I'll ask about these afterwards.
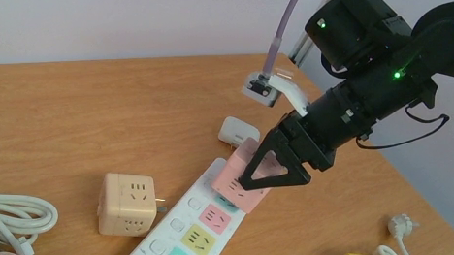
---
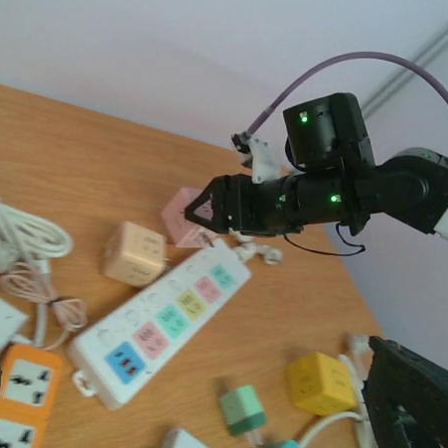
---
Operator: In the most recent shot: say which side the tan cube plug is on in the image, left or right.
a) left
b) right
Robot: a
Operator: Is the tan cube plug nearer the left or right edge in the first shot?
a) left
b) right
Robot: a
